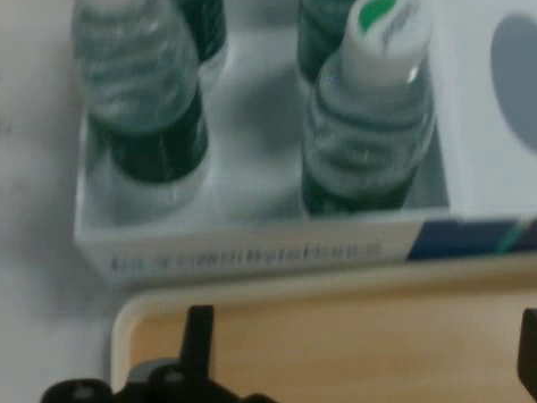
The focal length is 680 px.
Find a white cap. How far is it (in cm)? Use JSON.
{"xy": [386, 42], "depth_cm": 25.2}
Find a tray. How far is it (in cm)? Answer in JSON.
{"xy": [403, 349], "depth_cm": 39.3}
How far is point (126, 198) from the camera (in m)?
0.431
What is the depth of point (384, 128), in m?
0.288
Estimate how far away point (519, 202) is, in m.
0.348
